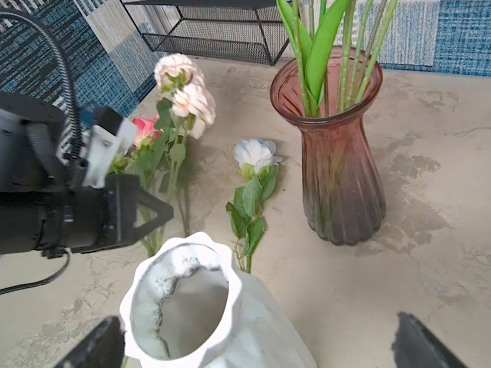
Input: what's the forward distance to the dark red ribbed vase @ (x=344, y=197) from the fingertips along the gripper's pointing direction
a: 12.2 cm b: 23.2 cm c: 6.4 cm d: 3.4 cm
Output: b
Input: How far left or right should I steer the arm to line up with the white vase @ (x=184, y=296)?
a: left by 4.6 cm b: right by 4.6 cm
Output: a
Input: Left or right: which way must the jaws travel to line up with the dark red ribbed vase @ (x=344, y=197)?
a: right b: left
Output: a
